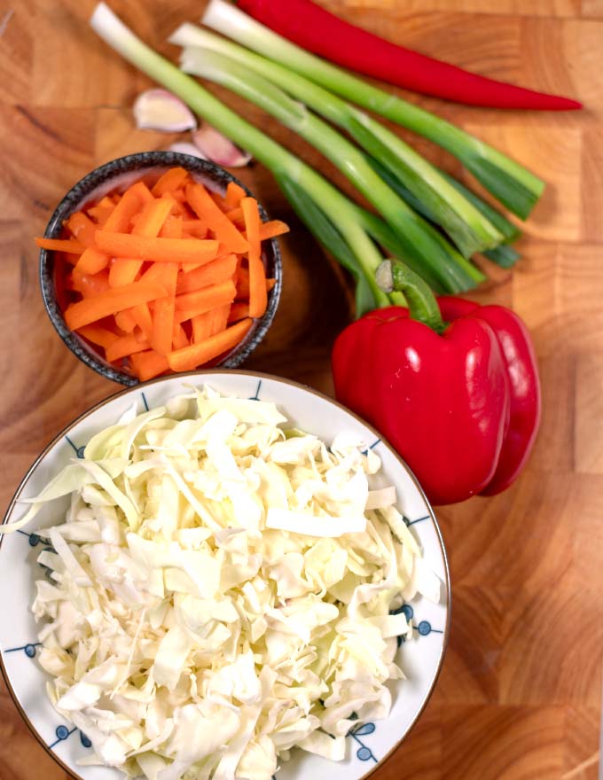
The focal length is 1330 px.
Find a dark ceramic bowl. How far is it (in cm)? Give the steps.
Pixel: (121, 180)
Edge pixels: (54, 212), (278, 302)
Size in pixels = √((278 - 54)² + (302 - 212)²) = 241 px
True size ≈ 10.1 cm
Distance = focal length · true size / size in pixels = 1330 · 10.1 / 241 = 55.7 cm
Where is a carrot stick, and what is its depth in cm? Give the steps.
Pixel: (157, 248)
Edge pixels: (97, 243), (215, 253)
Size in pixels = √((215 - 97)² + (253 - 243)²) = 118 px
True size ≈ 4.8 cm
Distance = focal length · true size / size in pixels = 1330 · 4.8 / 118 = 54.1 cm
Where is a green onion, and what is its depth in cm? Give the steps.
Pixel: (364, 133)
Edge pixels: (183, 24), (502, 237)
Size in pixels = √((502 - 183)² + (237 - 24)²) = 384 px
True size ≈ 17.1 cm
Distance = focal length · true size / size in pixels = 1330 · 17.1 / 384 = 59.2 cm
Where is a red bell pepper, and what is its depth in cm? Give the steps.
Pixel: (444, 387)
Edge pixels: (379, 309), (517, 474)
Size in pixels = √((517 - 379)² + (474 - 309)²) = 215 px
True size ≈ 9.0 cm
Distance = focal length · true size / size in pixels = 1330 · 9.0 / 215 = 55.7 cm
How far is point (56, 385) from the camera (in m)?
0.59
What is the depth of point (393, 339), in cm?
55.1
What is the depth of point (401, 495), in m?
0.53
